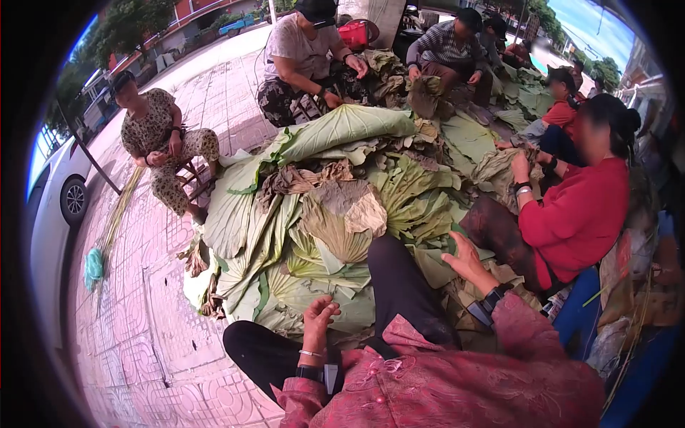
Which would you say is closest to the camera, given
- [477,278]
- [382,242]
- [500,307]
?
[500,307]

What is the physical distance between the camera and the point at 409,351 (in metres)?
0.35

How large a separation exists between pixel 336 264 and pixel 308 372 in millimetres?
339

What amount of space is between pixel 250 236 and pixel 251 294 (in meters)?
0.22

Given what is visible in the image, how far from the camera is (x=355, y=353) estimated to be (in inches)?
16.67

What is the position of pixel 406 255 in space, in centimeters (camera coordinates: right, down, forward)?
(9.8, 7.6, 47.5)

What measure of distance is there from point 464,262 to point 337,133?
1.830 ft

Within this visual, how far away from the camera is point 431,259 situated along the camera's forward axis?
0.62 metres

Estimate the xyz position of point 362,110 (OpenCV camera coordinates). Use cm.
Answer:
(-0.1, -41.9, 75.8)

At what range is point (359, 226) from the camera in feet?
2.09

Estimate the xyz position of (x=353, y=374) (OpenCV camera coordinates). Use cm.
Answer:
(-1.7, 29.3, 34.1)

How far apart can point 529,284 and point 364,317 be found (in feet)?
2.05

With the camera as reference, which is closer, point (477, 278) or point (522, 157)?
point (477, 278)

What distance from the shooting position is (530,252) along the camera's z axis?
580 millimetres

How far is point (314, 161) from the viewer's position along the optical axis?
2.575 ft

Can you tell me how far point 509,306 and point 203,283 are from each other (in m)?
1.14

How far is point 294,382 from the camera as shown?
32.6 centimetres

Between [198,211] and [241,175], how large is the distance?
1.167 ft

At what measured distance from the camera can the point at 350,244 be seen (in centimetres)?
62.4

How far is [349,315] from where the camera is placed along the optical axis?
70.0 cm

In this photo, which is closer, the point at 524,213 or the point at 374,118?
the point at 524,213

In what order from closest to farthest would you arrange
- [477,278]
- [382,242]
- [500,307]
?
[500,307] < [477,278] < [382,242]
